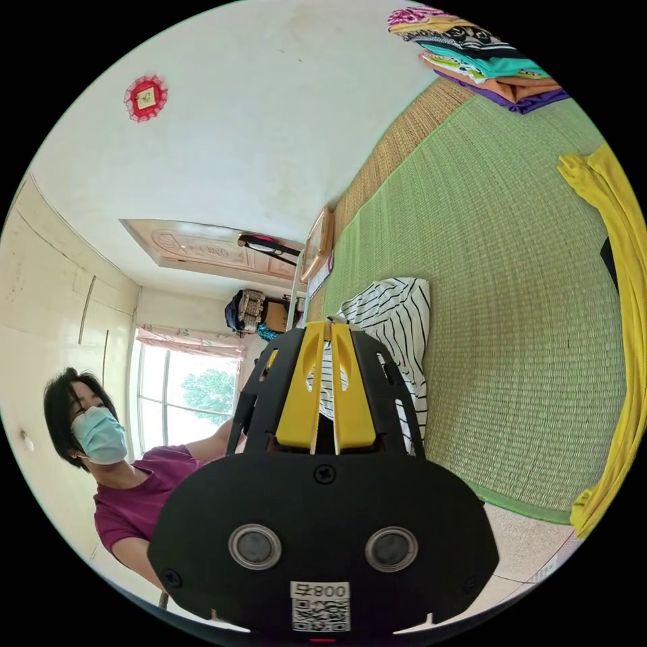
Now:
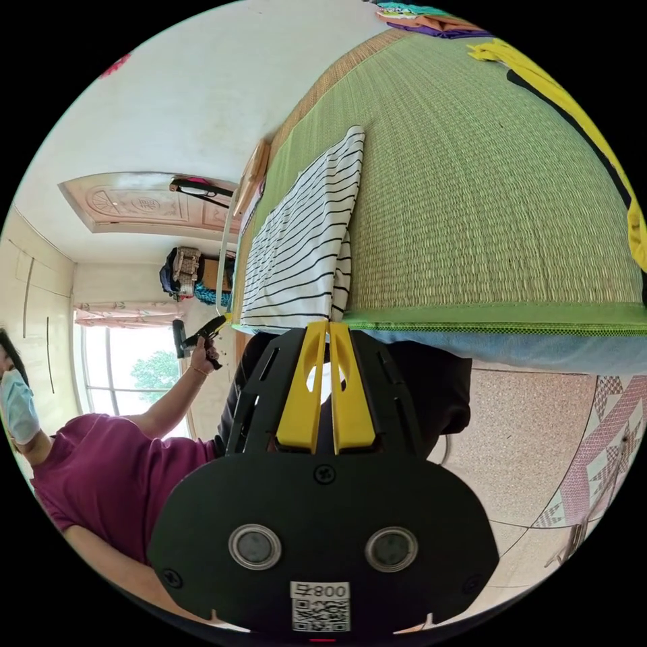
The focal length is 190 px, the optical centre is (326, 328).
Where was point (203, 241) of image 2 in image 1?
[268, 287]
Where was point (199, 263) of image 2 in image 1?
[263, 306]
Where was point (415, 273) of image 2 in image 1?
[457, 454]
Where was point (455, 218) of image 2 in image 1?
[492, 432]
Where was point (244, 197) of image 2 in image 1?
[312, 269]
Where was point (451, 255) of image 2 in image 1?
[480, 455]
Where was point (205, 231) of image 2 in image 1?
[270, 278]
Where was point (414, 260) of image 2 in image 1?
[459, 446]
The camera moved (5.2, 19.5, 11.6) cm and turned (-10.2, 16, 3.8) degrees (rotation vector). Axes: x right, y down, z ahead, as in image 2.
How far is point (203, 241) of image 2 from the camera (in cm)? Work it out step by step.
In image 1: (268, 287)
Lens distortion: too large to triangulate
Depth: about 205.0 cm
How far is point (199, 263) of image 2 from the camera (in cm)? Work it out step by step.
In image 1: (263, 306)
Lens distortion: too large to triangulate
Depth: about 226.9 cm
